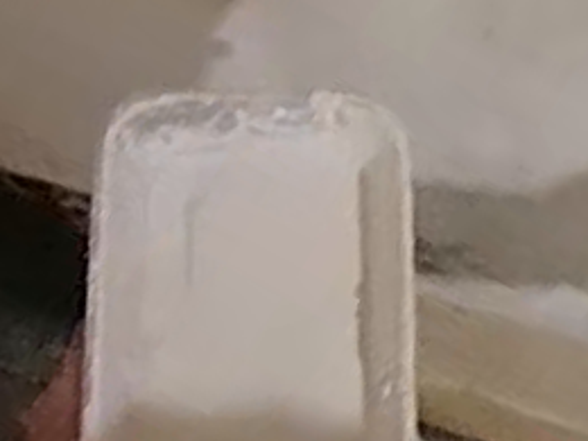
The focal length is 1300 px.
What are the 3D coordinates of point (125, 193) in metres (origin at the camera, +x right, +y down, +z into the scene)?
(-0.063, -0.010, 0.504)

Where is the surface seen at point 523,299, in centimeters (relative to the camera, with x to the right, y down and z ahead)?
(17.9, 6.2, 99.7)

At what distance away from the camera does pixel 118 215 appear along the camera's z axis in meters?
0.501

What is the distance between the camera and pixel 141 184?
0.510 m

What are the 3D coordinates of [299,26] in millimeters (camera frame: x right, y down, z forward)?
(4, -112, 751)

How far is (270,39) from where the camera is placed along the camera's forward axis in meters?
0.783

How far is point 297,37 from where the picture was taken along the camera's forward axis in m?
0.763

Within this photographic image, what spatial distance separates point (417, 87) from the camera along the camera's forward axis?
2.454 ft

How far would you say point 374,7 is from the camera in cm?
70.7

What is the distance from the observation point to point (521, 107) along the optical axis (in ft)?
2.382

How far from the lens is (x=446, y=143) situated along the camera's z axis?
78.1 centimetres

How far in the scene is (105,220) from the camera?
1.622 feet
